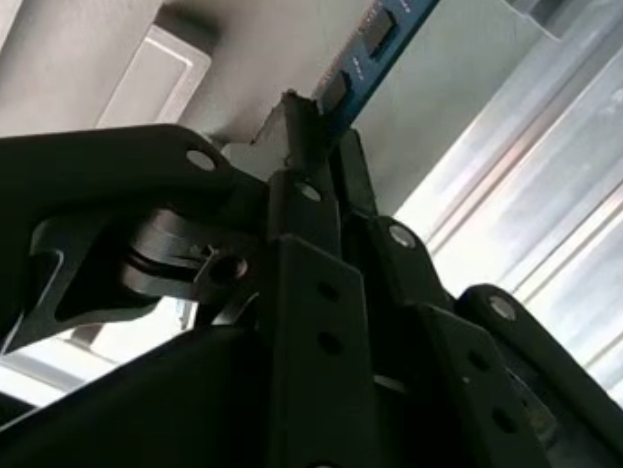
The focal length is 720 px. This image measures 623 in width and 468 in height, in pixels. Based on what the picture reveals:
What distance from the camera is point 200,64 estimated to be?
0.582 ft

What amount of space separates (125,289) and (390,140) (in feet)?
0.365

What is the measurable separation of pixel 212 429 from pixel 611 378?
9.09 inches

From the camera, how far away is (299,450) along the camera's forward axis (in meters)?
0.071

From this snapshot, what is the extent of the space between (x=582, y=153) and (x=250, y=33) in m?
0.105

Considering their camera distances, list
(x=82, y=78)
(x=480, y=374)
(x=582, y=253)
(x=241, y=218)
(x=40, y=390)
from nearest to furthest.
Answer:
(x=480, y=374), (x=241, y=218), (x=82, y=78), (x=582, y=253), (x=40, y=390)

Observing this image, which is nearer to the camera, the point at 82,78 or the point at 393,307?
the point at 393,307

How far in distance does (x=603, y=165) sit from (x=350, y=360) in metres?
0.161

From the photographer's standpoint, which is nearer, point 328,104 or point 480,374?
point 480,374

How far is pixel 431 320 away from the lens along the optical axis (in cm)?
10.3

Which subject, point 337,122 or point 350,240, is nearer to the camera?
point 350,240

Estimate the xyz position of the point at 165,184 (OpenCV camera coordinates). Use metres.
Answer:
(-0.022, -0.008, 0.107)

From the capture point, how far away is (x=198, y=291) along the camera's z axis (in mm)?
118

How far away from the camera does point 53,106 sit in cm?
19.2

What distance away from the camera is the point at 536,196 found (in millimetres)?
226

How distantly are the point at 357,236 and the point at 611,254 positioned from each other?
0.140 m

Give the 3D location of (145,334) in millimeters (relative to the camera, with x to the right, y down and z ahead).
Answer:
(-59, 35, 252)

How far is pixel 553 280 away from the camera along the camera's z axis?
0.245 metres

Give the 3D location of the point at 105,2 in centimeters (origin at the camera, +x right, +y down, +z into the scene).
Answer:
(-5.3, -5.9, 17.8)

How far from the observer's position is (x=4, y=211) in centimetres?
8.6

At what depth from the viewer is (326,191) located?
13.4 centimetres

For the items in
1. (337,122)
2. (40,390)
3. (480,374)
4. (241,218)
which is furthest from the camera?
(40,390)

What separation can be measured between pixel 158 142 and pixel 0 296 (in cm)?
4.9
